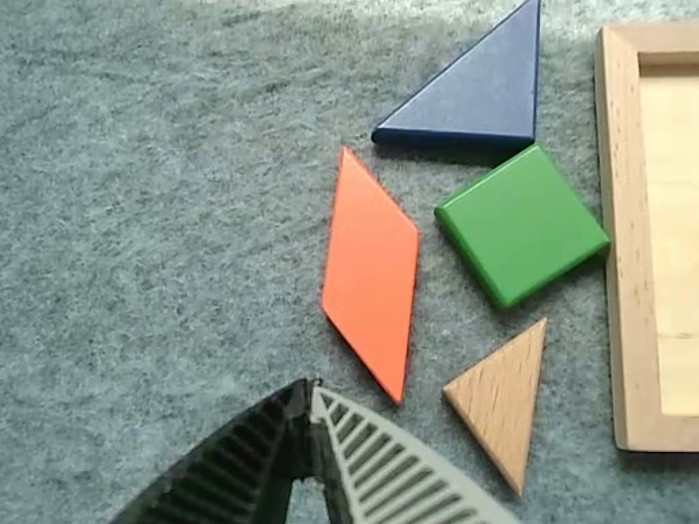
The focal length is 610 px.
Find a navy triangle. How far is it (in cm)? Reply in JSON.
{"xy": [480, 95], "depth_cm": 17.8}
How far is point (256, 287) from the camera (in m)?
0.184
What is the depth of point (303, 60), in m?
0.194
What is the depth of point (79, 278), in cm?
18.9
